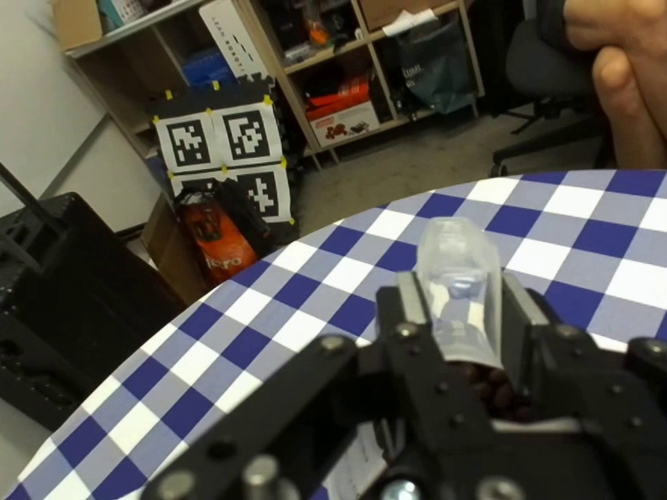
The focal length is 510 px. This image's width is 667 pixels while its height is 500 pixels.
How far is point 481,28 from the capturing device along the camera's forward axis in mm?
1948

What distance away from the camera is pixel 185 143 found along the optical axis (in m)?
2.10

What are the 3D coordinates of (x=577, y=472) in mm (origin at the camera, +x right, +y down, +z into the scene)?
(41, 37, 84)

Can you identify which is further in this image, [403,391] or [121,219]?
[121,219]

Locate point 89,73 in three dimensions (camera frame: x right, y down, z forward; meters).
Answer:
(-1.033, -0.753, 2.229)

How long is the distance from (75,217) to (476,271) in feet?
5.19

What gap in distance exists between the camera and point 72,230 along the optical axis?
1.50m

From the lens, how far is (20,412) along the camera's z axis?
5.427 ft

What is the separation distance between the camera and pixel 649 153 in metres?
1.13

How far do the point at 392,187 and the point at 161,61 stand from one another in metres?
1.15

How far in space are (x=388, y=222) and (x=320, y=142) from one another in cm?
166.3

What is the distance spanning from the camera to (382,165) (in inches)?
87.02

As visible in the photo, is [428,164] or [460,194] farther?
[428,164]

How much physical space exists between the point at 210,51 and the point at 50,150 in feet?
2.42

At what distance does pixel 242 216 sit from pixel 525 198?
1531 mm

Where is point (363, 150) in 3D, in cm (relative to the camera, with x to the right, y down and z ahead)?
(14.2, -46.5, 237.1)

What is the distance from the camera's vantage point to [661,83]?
1.05 metres

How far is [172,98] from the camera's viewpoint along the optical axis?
7.292 feet

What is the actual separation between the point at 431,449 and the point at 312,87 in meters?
2.22

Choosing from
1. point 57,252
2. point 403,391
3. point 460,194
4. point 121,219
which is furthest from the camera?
point 121,219

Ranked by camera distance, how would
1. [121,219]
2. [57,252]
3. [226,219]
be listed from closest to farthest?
[57,252] < [226,219] < [121,219]

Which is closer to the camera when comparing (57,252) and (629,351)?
(629,351)

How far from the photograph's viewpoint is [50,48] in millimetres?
2202
